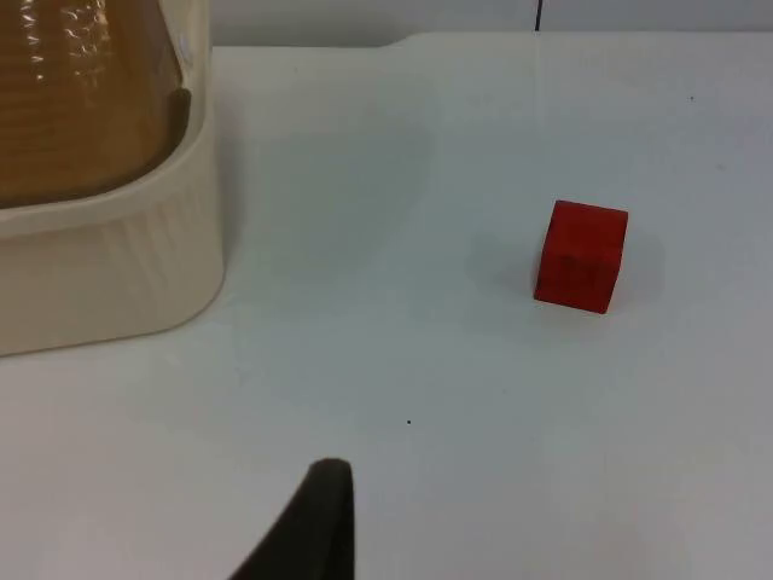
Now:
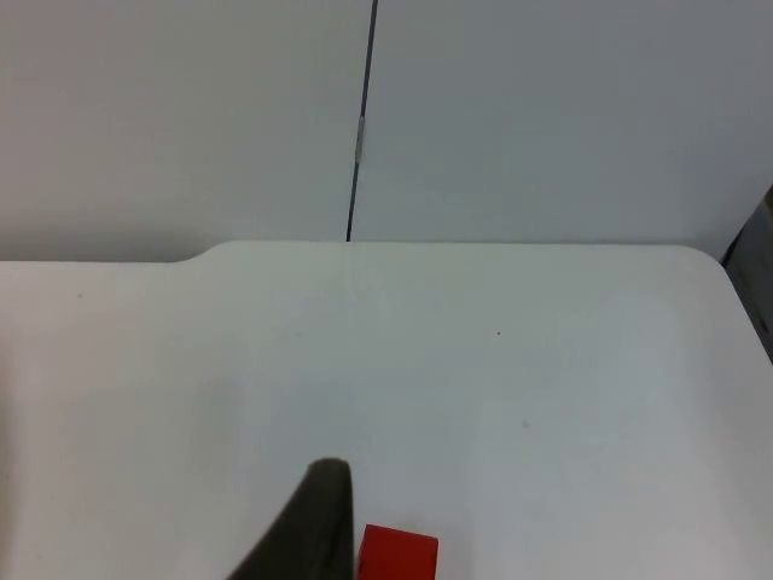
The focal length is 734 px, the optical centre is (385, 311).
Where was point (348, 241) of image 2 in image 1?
[536, 30]
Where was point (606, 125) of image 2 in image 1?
out of view
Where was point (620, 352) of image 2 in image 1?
out of view
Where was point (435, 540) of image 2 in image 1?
[625, 213]
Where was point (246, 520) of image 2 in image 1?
[439, 220]
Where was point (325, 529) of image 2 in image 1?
on the gripper
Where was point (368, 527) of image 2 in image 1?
[558, 203]
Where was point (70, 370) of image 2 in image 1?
[285, 116]
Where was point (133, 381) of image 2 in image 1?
[338, 124]
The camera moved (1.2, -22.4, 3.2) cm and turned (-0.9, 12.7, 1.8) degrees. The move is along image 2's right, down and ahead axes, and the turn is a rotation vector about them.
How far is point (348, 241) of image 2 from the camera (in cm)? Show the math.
Same point in image 1: (536, 30)
Lens distortion: small
Corrected for the turn = (536, 30) rotated by (0.9, -12.7, -1.8) degrees = (363, 20)
Shift in y = 20 − 241 = -221 px
Pixels from centre = 20 − 311 = -291 px
Depth = (focal length × move down − pixels from centre × move ahead) / shift = (734 × (-22.4) − (-291) × 3.2) / (-221) = (-16441.6 − (-931.2)) / (-221) = -15510.4 / (-221) = 70.2 cm
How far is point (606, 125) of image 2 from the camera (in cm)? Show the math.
Same point in image 1: out of view, so can't triangulate
Depth ≈ 61.9 cm
